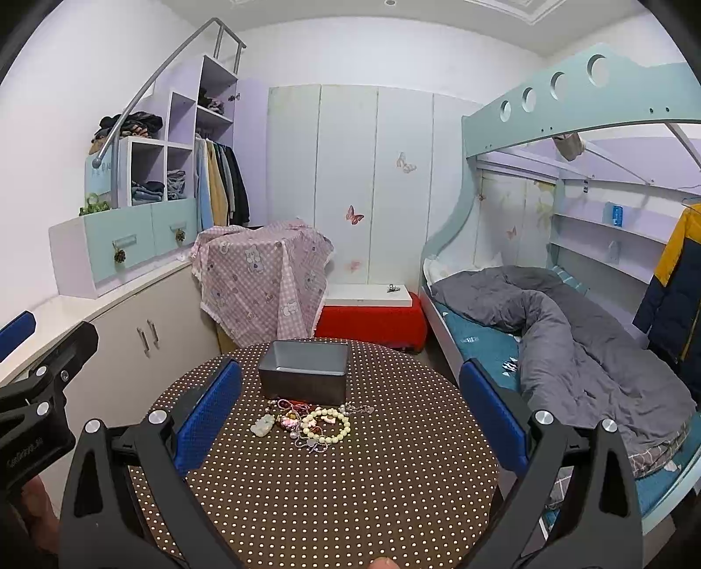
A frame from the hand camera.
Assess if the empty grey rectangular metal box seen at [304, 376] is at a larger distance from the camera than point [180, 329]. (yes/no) no
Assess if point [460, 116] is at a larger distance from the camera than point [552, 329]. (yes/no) yes
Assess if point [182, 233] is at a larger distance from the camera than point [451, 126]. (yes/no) no
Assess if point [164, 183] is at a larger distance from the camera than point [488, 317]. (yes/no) no
